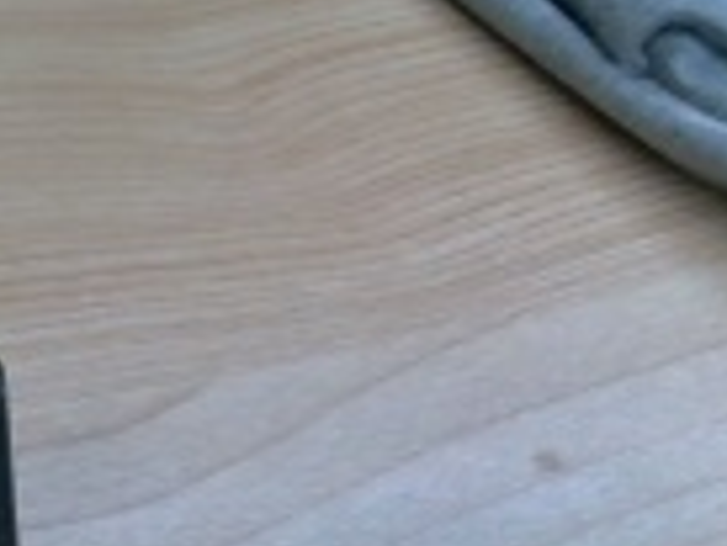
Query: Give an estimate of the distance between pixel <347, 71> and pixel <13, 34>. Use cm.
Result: 4.9
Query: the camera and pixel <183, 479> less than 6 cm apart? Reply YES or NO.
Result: NO
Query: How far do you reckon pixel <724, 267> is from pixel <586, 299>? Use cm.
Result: 2.1
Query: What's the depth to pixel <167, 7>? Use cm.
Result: 17.6
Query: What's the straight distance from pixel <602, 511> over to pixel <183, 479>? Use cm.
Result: 4.8
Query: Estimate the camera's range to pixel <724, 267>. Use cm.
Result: 15.8
